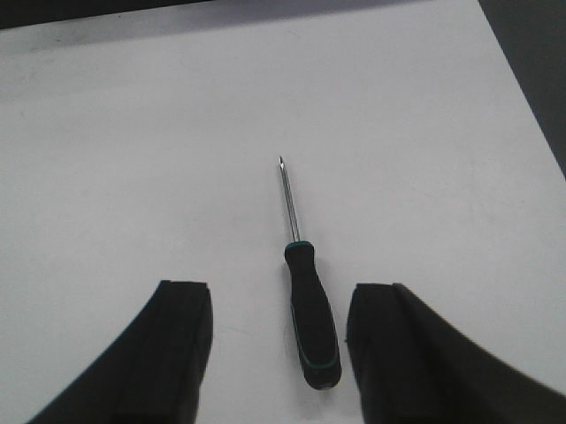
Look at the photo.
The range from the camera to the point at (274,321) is 340mm.
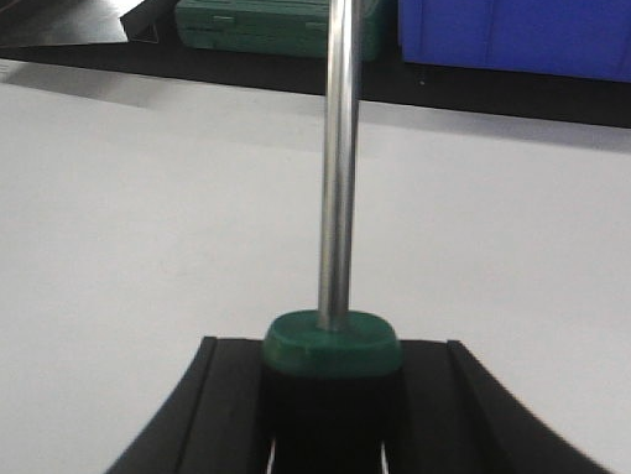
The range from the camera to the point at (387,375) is 106mm.
